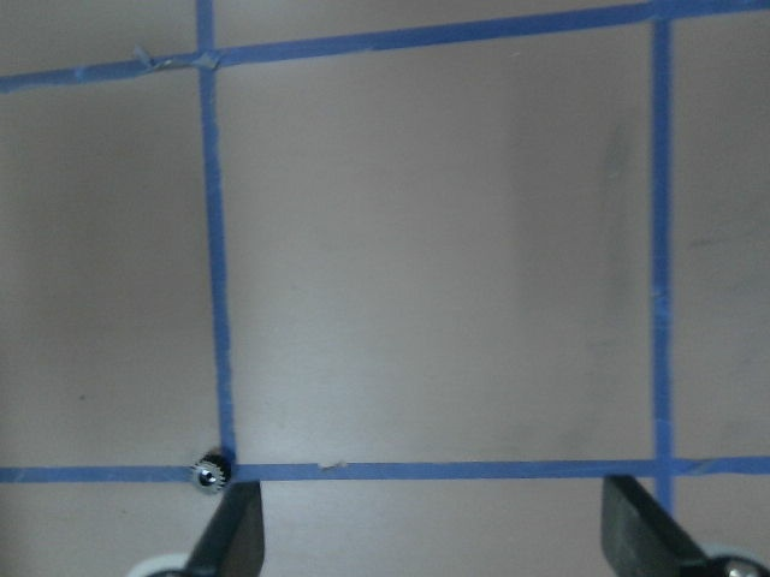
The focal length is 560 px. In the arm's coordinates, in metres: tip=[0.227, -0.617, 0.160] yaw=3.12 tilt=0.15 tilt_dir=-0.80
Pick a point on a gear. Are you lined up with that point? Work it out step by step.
Gear: pixel (209, 475)
Going straight down, the gripper lands at: (440, 389)
Gap right in the image ≈ -0.138 m
Gap up in the image ≈ -0.052 m
Image right, in the arm's axes = (cos(yaw), sin(yaw)) = (cos(3.12), sin(3.12)) = (-1.000, 0.022)
Image up, in the arm's axes = (-sin(yaw), cos(yaw)) = (-0.022, -1.000)
Move = gap right × image right + gap up × image up = -0.138 × (-1.000, 0.022) + (-0.052) × (-0.022, -1.000) = (0.139, 0.049) m
Target = tip + move = (0.227, -0.617) + (0.139, 0.049) = (0.366, -0.568) m
Distance to move = √(0.139² + 0.049²) = 0.147 m
Lined up (within 0.02 m)? 0.147 ≥ 0.02, so no
